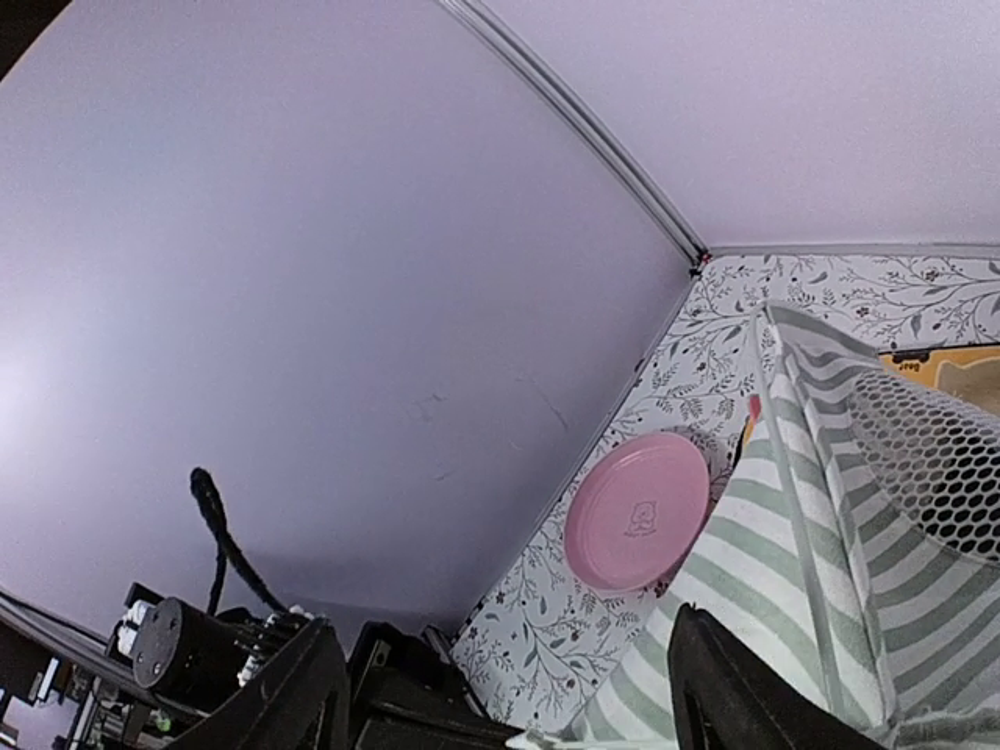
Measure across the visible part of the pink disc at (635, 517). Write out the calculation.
Physical span: about 19.3 cm
Edge pixels: (600, 588), (677, 434)
Apparent span = sqrt((677 - 600)^2 + (588 - 434)^2) = 172 px
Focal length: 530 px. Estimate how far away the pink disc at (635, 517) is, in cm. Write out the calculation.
Depth = focal length * physical span / apparent span = 530 * 19.3 / 172 = 59.5 cm
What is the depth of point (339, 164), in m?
0.593
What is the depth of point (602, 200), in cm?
76.0
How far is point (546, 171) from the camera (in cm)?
71.4
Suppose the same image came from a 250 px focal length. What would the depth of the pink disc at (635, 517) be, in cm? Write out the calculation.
Depth = focal length * physical span / apparent span = 250 * 19.3 / 172 = 28.1 cm
